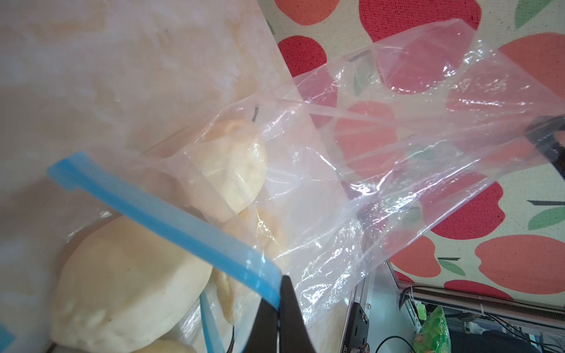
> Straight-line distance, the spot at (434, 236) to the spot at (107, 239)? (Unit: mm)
610 millimeters
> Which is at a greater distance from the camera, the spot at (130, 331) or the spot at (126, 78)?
the spot at (126, 78)
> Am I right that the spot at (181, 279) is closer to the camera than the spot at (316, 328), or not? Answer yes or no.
yes
